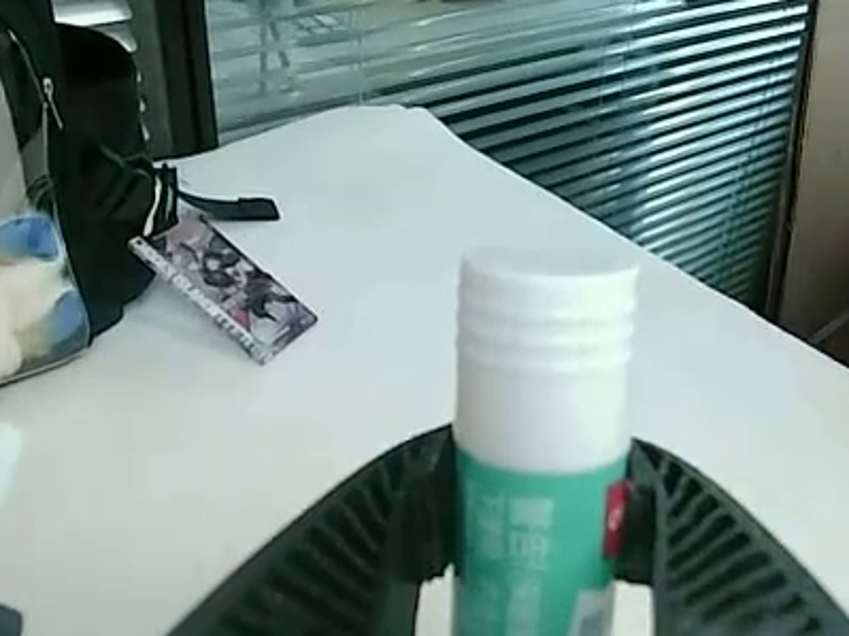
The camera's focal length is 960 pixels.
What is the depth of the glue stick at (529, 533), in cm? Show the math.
True size ≈ 2.1 cm
Edge pixels: (456, 530), (615, 538)
Apparent size = √((615 - 456)² + (538 - 530)²) = 159 px
Distance = focal length · true size / apparent size = 960 · 2.1 / 159 = 12.7 cm
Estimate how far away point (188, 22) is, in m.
0.671
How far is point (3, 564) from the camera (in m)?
0.385
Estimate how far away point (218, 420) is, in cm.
46.3
